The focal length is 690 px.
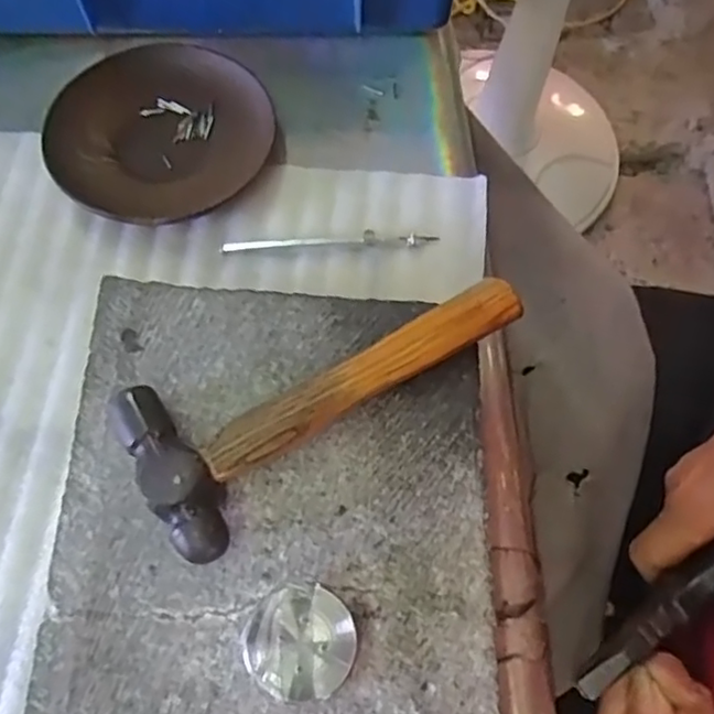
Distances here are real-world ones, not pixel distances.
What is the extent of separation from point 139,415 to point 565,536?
220mm

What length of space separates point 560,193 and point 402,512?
0.888 meters

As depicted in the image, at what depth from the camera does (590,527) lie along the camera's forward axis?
0.347 m

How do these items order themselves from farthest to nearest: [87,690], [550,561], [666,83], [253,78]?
[666,83], [253,78], [550,561], [87,690]

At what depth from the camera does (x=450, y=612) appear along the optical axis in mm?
234

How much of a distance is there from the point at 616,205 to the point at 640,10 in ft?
1.654

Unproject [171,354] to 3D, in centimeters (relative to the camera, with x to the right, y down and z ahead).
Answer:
(-7.2, -0.1, 26.5)

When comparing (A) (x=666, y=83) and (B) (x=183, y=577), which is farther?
(A) (x=666, y=83)

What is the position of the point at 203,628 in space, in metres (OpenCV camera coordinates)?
(-0.051, 0.090, 0.228)

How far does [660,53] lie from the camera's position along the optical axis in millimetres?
1139

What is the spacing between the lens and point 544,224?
0.489 meters

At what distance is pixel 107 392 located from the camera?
25.8 centimetres

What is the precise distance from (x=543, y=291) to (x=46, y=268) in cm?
28.7

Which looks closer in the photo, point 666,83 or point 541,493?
point 541,493

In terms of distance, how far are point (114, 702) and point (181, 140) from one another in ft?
0.898

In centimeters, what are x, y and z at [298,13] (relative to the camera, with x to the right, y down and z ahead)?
(-3.3, -19.2, 38.5)

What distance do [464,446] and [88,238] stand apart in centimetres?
21.8

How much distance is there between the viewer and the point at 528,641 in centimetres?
28.7

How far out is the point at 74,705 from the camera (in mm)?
217

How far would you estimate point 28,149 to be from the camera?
364 mm

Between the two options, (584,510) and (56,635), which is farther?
(584,510)

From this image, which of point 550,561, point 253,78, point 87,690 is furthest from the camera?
point 253,78

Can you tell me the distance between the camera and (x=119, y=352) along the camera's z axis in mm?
265
